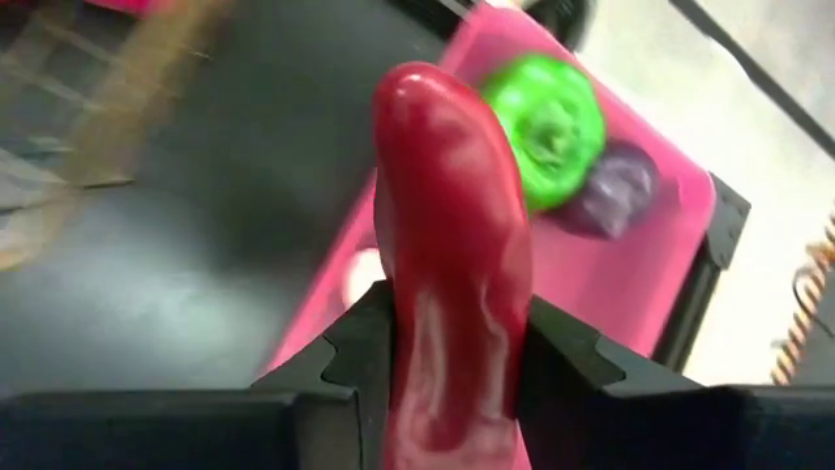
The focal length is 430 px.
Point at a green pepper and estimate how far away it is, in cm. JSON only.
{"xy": [538, 92], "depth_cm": 20.3}
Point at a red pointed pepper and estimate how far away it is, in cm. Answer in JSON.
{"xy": [453, 229], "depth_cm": 7.7}
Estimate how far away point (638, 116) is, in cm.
23.3
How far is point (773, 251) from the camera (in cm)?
37.2
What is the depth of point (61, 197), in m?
0.208
